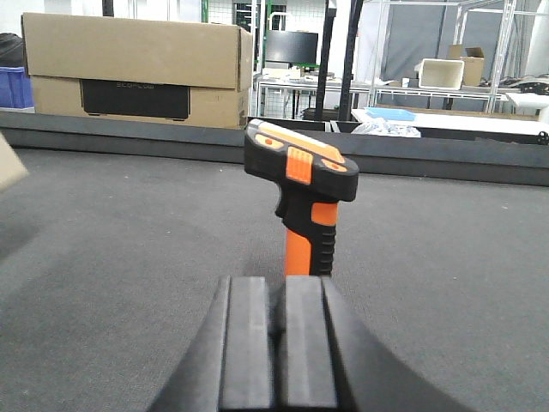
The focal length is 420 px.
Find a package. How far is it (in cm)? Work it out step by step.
Pixel: (143, 70)
Edges: (26, 63), (250, 77)
Span in the image = √((250 - 26)² + (77 - 63)²) = 224 px
Real span ≈ 48.7 cm
Depth = focal length × real span / span in the image = 420 × 48.7 / 224 = 91.3 cm
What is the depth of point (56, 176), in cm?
77.3
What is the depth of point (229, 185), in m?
0.774
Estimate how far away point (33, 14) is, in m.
0.890
